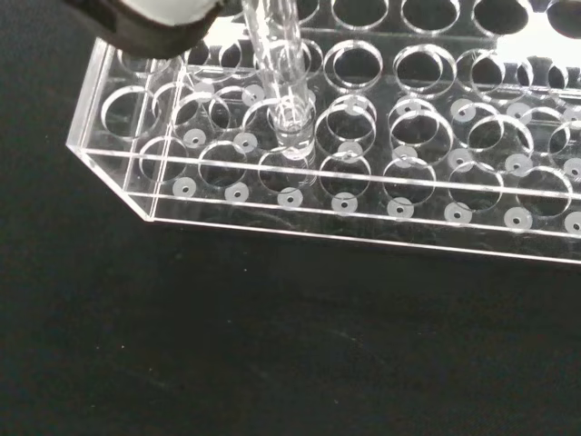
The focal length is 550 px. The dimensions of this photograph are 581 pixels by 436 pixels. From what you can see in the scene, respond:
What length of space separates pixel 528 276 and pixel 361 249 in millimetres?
68

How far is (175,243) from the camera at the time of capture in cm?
24.6

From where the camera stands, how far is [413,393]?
0.713ft

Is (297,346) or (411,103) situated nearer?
(411,103)

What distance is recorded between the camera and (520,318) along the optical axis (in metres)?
0.22

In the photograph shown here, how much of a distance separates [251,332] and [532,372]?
0.364 feet

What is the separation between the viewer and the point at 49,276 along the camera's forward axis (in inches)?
9.68

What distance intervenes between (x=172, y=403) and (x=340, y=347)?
2.79 inches

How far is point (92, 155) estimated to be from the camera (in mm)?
188

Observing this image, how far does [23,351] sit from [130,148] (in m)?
0.11

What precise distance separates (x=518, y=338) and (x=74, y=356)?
18.1cm

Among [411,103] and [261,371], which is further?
[261,371]

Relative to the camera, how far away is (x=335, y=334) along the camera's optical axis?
227mm

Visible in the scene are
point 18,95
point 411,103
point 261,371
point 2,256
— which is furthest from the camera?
point 18,95

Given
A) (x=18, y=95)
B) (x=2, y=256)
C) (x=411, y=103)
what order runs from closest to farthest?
1. (x=411, y=103)
2. (x=2, y=256)
3. (x=18, y=95)

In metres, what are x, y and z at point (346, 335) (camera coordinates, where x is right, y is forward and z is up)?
(0.022, 0.227, -0.048)

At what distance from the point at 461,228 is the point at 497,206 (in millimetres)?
17

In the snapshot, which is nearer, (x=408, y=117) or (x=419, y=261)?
(x=408, y=117)

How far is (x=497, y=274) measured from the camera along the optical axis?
0.753 ft

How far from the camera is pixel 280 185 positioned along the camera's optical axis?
24.4cm

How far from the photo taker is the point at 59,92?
0.910 feet

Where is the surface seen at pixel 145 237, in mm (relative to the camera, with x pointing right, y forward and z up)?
(-66, 248, -8)

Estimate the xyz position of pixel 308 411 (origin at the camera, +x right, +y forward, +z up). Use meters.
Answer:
(0.006, 0.219, -0.075)
